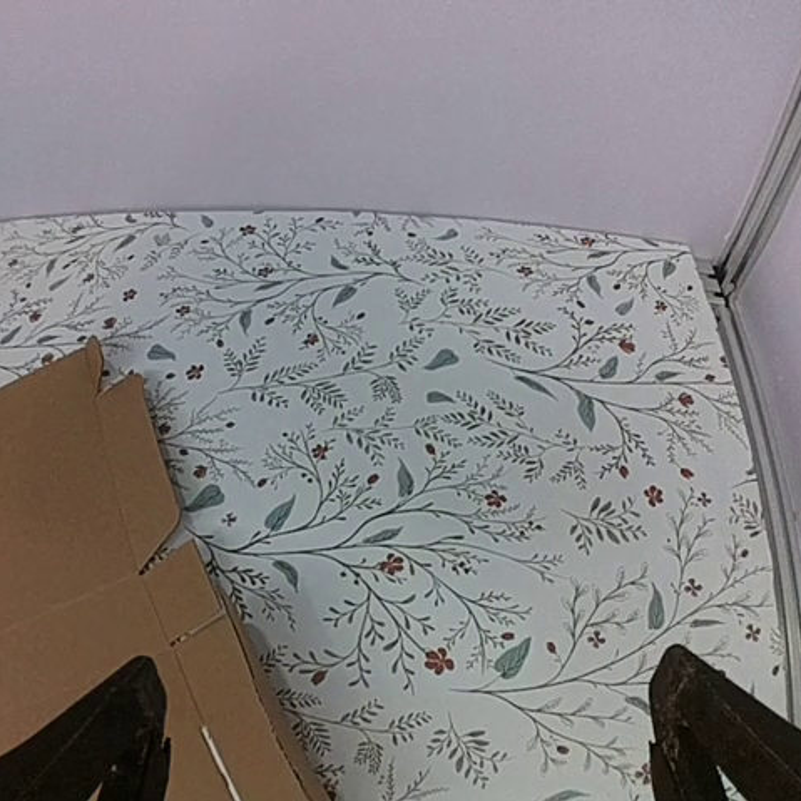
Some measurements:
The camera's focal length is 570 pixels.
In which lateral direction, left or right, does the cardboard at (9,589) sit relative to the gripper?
left
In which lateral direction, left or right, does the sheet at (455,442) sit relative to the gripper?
right
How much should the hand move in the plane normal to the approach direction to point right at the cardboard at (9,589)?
left 31.2 centimeters; down 20.3 centimeters
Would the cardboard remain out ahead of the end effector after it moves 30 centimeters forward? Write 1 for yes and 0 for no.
0
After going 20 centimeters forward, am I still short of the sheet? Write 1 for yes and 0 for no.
1
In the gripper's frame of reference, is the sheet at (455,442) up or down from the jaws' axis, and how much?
down 12.9 centimeters
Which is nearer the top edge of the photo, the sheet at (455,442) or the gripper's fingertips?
the sheet at (455,442)
